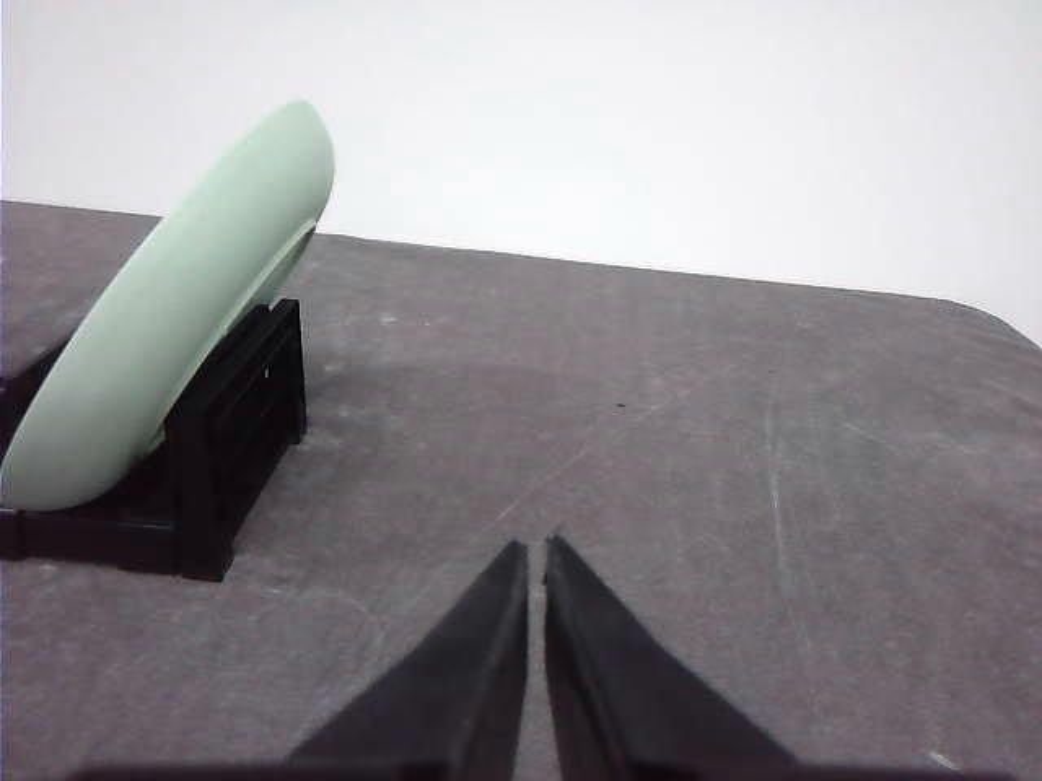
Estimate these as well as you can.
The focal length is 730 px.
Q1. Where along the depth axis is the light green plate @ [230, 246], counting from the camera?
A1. 238 mm.

